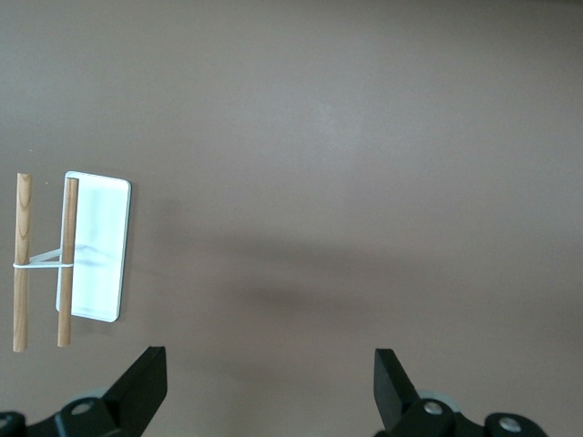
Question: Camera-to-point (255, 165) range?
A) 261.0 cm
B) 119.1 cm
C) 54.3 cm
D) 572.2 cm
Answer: C)

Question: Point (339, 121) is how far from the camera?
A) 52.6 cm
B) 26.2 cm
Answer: A)

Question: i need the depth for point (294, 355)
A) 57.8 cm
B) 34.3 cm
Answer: A)

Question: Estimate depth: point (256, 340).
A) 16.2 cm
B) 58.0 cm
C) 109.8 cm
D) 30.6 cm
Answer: B)

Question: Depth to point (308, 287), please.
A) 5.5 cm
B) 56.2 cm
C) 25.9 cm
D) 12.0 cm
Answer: B)

